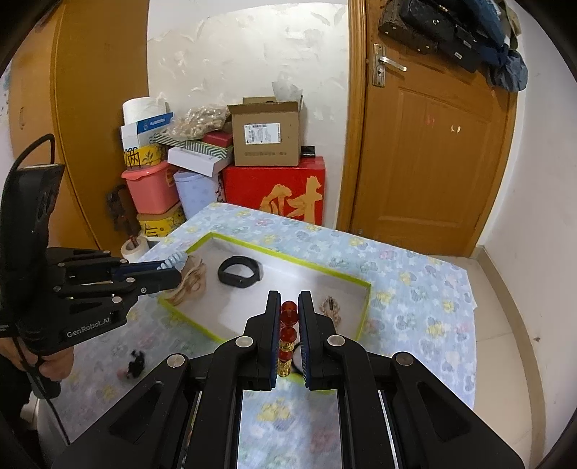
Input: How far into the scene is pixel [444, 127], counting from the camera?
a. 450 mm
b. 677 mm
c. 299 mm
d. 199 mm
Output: b.
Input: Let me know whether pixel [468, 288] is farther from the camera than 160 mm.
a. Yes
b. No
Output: a.
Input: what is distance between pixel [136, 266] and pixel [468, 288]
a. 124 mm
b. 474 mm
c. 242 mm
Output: b.
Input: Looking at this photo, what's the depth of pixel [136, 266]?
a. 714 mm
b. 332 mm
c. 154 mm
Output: c.
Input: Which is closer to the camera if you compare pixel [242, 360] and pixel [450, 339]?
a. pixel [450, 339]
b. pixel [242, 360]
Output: b.
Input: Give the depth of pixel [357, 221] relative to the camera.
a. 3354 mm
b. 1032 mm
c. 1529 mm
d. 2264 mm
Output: b.
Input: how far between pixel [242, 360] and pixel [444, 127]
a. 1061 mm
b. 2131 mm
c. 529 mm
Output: a.
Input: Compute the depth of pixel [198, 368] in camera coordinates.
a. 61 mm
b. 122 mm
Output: a.
